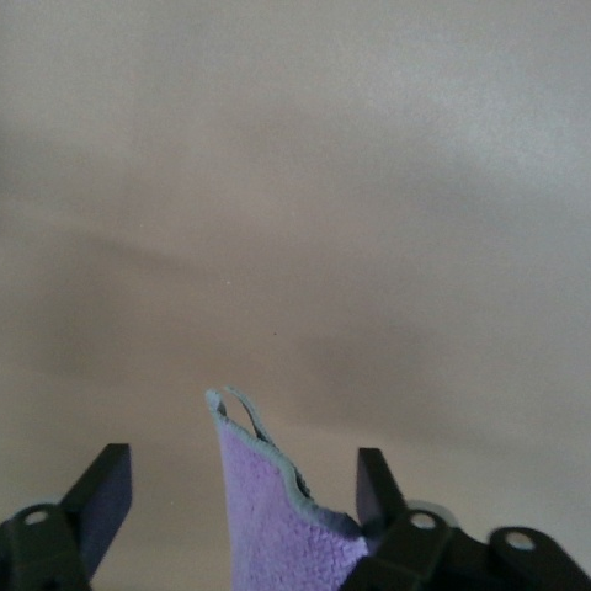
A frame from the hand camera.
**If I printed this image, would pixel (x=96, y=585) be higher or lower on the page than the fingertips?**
lower

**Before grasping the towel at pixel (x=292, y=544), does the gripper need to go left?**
no

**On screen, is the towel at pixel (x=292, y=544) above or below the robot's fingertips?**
below

